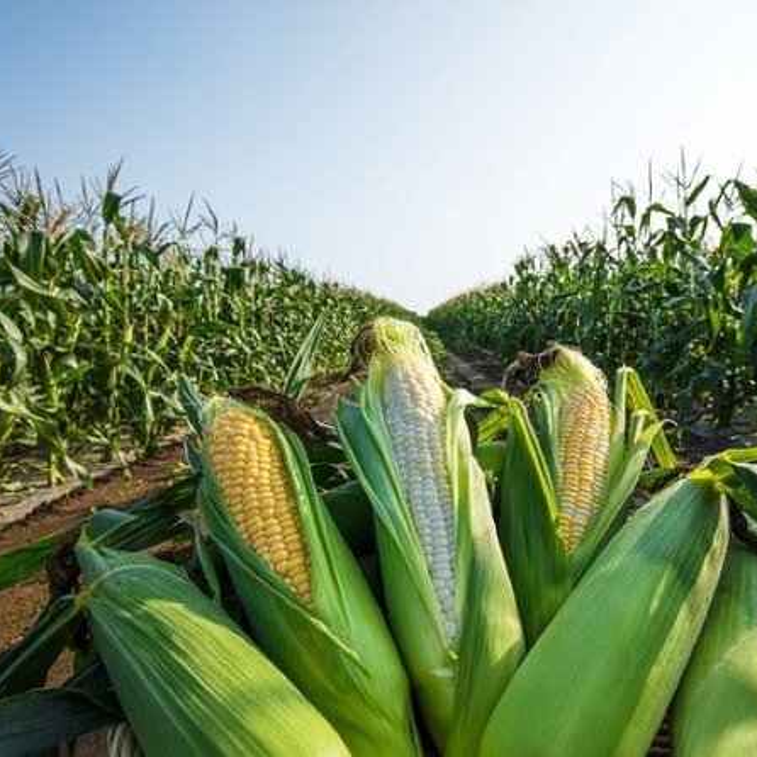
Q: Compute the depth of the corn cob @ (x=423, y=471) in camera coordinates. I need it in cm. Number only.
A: 41.4
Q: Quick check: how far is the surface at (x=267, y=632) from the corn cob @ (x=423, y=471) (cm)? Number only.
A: 11.3
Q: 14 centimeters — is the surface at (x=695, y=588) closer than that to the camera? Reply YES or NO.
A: NO
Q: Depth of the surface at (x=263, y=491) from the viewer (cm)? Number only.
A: 38.8
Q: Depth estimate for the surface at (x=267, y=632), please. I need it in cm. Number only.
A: 35.3
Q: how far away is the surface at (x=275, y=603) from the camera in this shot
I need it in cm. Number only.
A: 35.0
